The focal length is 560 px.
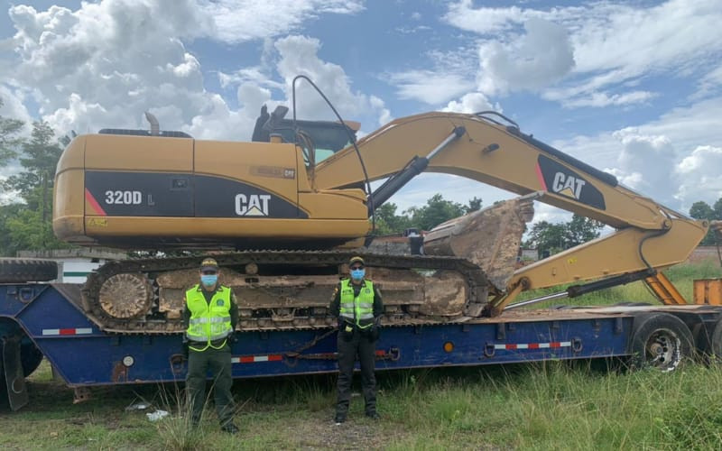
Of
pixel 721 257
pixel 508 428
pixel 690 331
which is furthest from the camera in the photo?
pixel 721 257

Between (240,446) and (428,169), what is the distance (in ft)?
13.2

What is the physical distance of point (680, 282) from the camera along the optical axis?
2034 cm

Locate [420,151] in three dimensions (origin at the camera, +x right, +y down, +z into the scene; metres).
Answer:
(0.75, -0.93, 7.03)

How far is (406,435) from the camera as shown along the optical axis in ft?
16.9

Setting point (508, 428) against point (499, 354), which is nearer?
point (508, 428)

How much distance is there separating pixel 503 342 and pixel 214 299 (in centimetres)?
347

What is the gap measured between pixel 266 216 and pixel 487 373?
3.64 metres

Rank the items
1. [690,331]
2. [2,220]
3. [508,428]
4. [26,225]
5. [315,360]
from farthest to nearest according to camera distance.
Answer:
[2,220], [26,225], [690,331], [315,360], [508,428]

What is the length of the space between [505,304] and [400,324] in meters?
1.79

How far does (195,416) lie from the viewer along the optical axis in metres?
5.29

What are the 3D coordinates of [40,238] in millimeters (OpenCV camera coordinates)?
(-12330, 503, 21344)

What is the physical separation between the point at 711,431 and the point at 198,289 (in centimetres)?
448

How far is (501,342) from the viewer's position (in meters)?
6.67

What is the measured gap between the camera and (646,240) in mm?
7930

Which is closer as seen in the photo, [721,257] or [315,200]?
[315,200]

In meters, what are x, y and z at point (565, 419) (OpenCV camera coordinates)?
(1.84, 1.75, 5.00)

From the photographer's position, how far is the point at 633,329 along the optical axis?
7164mm

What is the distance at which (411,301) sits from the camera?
20.9 ft

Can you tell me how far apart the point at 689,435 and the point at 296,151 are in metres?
4.48

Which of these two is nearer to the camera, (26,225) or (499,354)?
(499,354)

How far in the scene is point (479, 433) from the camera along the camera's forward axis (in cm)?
517

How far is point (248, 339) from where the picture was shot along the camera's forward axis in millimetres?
5984
